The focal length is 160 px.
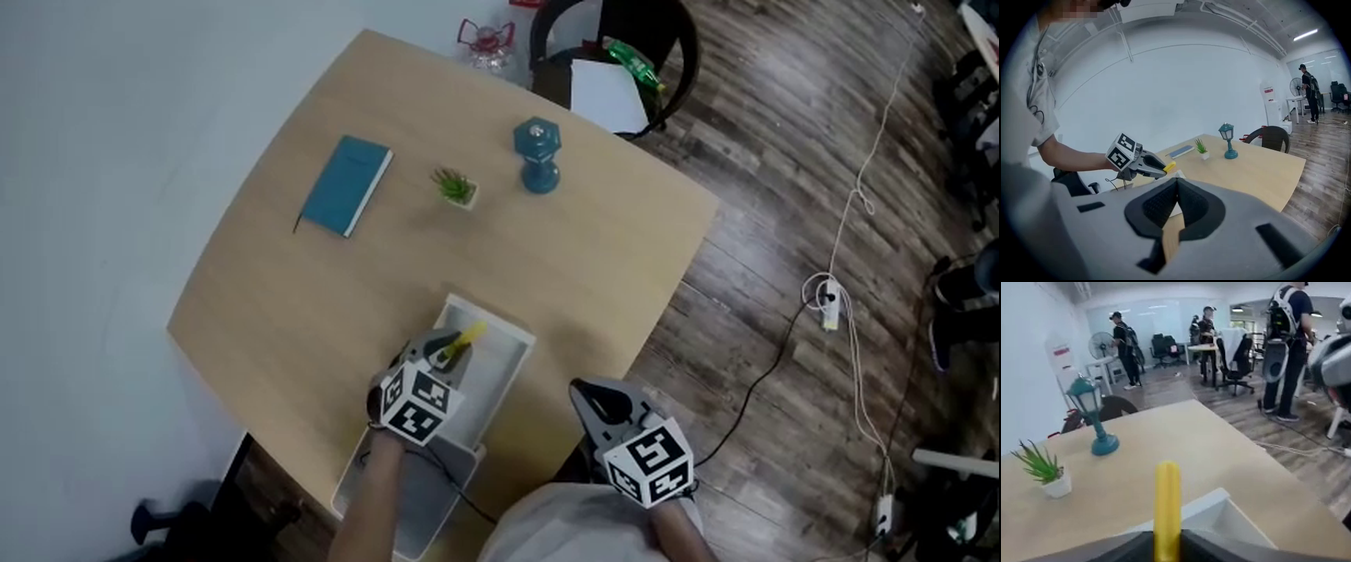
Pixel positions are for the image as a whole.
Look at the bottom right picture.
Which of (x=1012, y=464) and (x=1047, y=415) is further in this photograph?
(x=1047, y=415)

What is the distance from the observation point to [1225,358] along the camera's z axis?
7.394ft

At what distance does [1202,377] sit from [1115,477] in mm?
3668

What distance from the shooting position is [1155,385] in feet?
12.005

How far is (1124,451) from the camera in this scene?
15.36 inches

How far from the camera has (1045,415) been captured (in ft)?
4.299

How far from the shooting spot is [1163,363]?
5.419 meters

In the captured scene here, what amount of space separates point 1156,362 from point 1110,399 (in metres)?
4.556

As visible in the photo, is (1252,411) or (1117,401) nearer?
(1117,401)

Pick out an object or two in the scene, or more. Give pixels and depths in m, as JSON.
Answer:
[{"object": "handle", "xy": [1166, 515], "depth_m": 0.098}]

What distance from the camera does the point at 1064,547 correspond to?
17.8 cm

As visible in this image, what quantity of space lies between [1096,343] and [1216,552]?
4.629 metres

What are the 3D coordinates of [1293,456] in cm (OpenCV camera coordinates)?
(106.0, 27.9, 130.1)

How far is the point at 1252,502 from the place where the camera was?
9.35 inches

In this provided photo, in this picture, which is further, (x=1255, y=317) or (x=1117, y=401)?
(x=1255, y=317)

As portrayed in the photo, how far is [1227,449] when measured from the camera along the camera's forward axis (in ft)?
1.193

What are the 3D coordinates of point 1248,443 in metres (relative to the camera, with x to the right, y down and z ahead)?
(0.175, 0.048, 0.379)

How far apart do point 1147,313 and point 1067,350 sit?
366.8 centimetres
